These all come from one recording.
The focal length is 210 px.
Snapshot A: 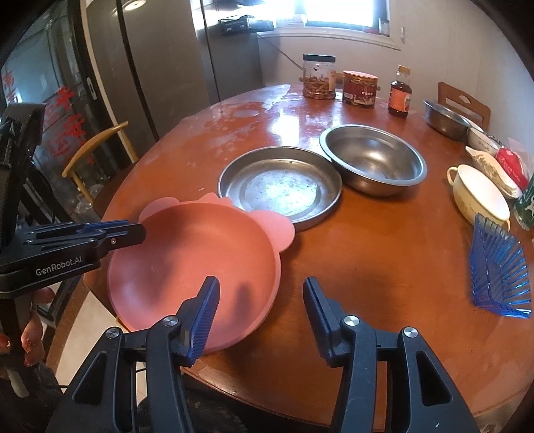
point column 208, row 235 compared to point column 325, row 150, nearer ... Point column 208, row 235.
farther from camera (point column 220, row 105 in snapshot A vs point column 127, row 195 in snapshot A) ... Point column 220, row 105 in snapshot A.
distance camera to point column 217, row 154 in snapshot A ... 0.316 metres.
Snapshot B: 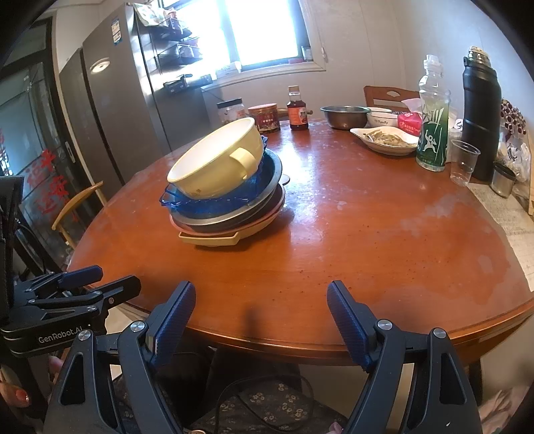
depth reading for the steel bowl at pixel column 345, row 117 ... 0.514 metres.
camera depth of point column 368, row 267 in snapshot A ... 0.169 metres.
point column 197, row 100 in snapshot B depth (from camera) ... 1.232 metres.
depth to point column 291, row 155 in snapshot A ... 0.267 metres.
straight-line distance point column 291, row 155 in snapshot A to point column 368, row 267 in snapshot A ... 0.176 metres.
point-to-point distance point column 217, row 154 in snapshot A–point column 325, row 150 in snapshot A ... 0.179 metres.
